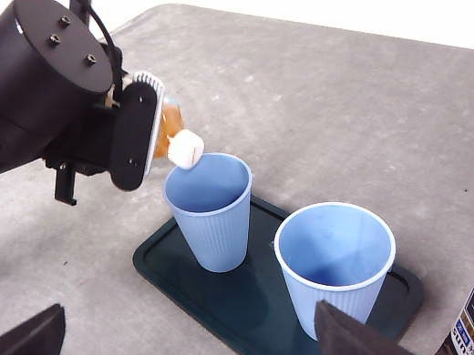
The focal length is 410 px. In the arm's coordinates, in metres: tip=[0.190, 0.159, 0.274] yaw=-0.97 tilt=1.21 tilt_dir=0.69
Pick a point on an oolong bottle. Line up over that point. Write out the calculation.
Oolong bottle: at (460, 341)
Going straight down, the gripper lands: below the image
Error right in the image ≈ 0.127 m
Error up in the image ≈ 0.056 m
Image right, in the arm's axes = (cos(yaw), sin(yaw)) = (cos(-0.97), sin(-0.97)) = (0.565, -0.825)
Image up, in the arm's axes = (-sin(yaw), cos(yaw)) = (0.825, 0.565)
Move = error right × image right + error up × image up = 0.127 × (0.565, -0.825) + 0.056 × (0.825, 0.565) = (0.118, -0.073) m
Goal = tip + move = (0.190, 0.159) + (0.118, -0.073) = (0.308, 0.086) m
Length of the move = √(0.118² + (-0.073)²) = 0.139 m
Lined up to begin with (within 0.02 m)? 0.139 ≥ 0.02, so no
